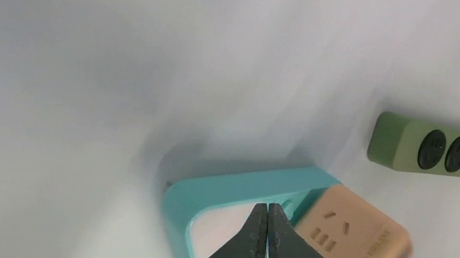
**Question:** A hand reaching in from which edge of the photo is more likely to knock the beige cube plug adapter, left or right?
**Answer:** right

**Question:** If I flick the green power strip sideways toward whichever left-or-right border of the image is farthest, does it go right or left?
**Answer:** left

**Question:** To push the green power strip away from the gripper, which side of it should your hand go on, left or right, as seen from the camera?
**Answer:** left

